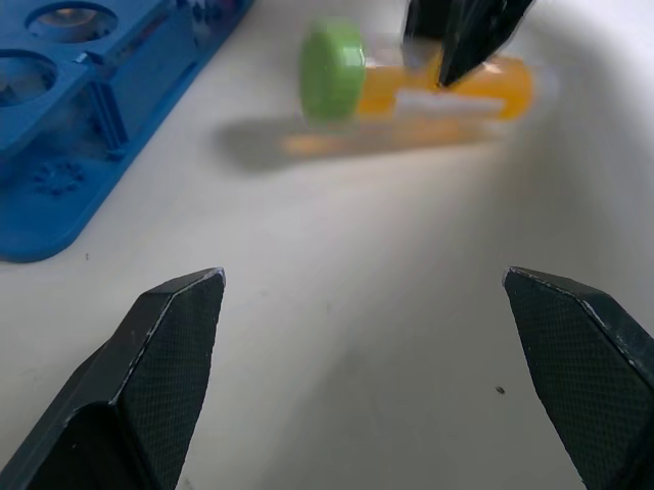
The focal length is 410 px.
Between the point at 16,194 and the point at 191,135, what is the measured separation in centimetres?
6.8

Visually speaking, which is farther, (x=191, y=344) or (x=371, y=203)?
(x=371, y=203)

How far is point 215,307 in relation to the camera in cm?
9.3

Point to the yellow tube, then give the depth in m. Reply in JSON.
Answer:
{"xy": [429, 86], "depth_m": 0.161}

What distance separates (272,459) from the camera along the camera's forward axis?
0.102 m

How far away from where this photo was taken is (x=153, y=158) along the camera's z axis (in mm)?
164

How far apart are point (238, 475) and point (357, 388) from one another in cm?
4.0

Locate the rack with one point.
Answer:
(60, 123)

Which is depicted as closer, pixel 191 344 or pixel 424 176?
pixel 191 344

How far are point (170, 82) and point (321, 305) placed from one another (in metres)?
0.127

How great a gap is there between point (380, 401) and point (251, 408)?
3.7 centimetres

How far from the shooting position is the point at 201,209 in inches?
5.96

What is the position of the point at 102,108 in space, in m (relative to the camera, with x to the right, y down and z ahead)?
(-0.081, -0.050, 0.144)

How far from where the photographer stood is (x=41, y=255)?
13.0 centimetres

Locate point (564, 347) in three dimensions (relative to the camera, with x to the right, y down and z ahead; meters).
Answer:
(0.045, 0.019, 0.076)

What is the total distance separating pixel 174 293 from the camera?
7.5 centimetres

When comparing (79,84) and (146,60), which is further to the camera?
(146,60)

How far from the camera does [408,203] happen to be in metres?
0.165

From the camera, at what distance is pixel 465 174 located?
0.179 meters
